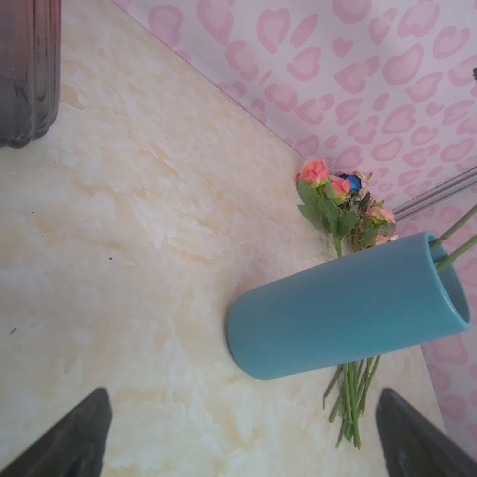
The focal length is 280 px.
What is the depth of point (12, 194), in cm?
23.3
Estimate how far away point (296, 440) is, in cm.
33.0
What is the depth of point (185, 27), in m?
0.476
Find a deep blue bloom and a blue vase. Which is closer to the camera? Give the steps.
Deep blue bloom: pixel (351, 179), depth ≈ 65.9 cm
Blue vase: pixel (373, 302), depth ≈ 20.9 cm
Comparison: 20.9 < 65.9
Closer to the camera: blue vase
